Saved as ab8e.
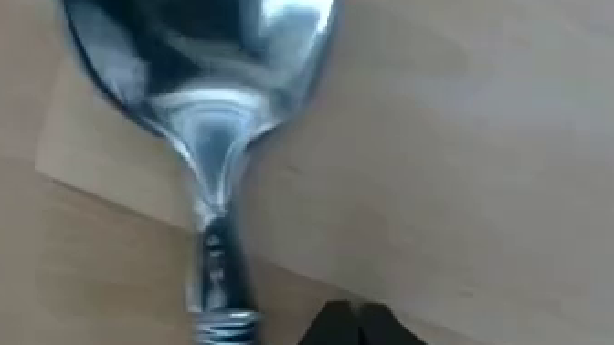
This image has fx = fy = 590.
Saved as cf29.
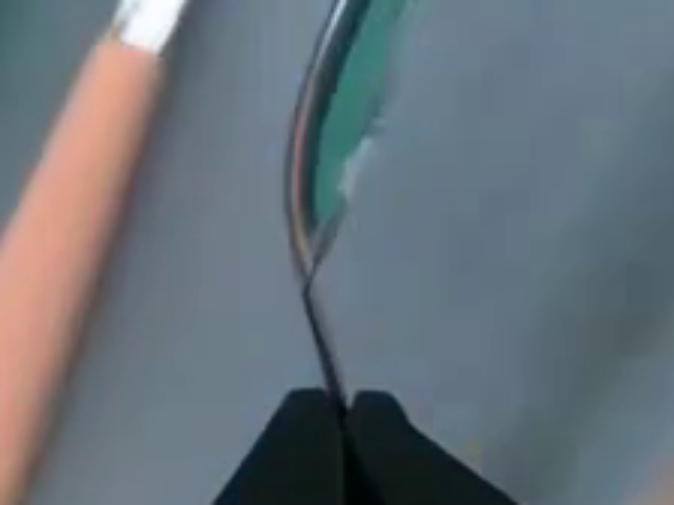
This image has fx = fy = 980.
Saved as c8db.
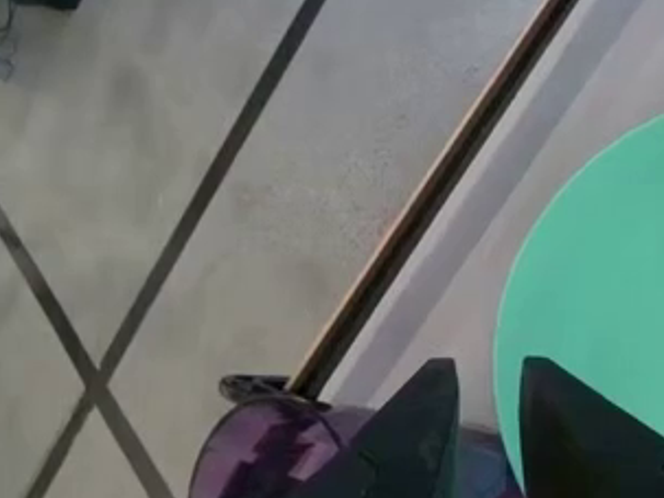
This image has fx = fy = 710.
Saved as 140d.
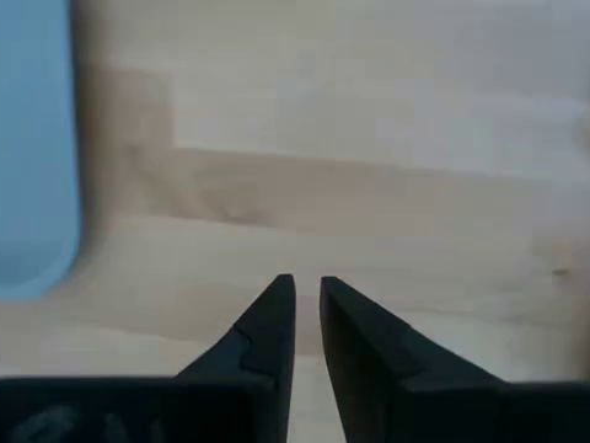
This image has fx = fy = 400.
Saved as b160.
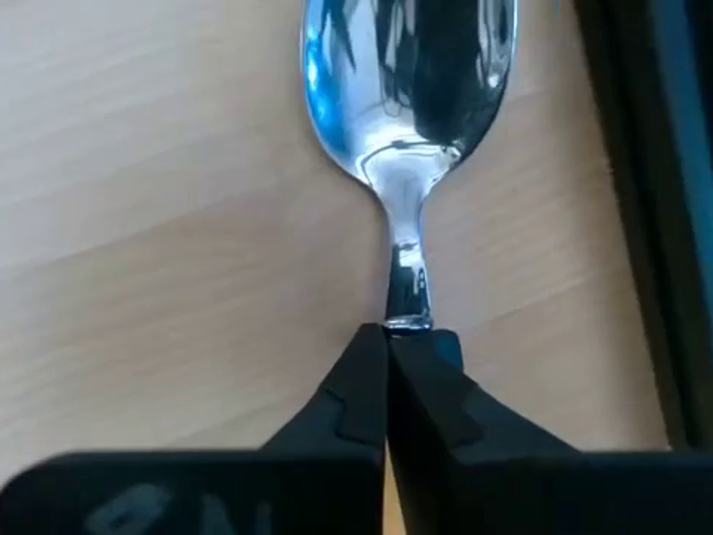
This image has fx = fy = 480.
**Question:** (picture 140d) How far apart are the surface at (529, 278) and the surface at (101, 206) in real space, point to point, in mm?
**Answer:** 288

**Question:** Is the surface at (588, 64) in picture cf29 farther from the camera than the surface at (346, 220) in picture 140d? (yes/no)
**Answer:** No

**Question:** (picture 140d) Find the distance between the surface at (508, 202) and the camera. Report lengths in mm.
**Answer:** 249

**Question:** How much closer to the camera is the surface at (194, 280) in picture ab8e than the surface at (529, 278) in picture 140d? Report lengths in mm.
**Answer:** 155

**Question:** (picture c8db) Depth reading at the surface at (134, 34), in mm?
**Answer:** 2417

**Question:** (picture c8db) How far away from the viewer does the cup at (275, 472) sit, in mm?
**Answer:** 291

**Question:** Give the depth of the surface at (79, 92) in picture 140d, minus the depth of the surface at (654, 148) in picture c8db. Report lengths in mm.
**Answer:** -79

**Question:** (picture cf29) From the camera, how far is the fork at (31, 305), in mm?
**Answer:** 147

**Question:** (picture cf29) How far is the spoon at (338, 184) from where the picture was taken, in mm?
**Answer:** 145

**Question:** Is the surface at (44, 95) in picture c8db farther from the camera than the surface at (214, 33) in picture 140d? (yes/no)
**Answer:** Yes

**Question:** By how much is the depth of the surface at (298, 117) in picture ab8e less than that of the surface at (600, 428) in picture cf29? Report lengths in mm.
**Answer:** 39

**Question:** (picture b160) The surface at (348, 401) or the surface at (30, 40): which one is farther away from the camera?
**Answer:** surface at (30, 40)

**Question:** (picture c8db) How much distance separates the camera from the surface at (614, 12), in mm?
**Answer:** 369

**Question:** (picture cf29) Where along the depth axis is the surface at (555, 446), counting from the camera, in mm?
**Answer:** 141

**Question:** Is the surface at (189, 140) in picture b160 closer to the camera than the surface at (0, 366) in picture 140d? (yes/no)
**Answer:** Yes

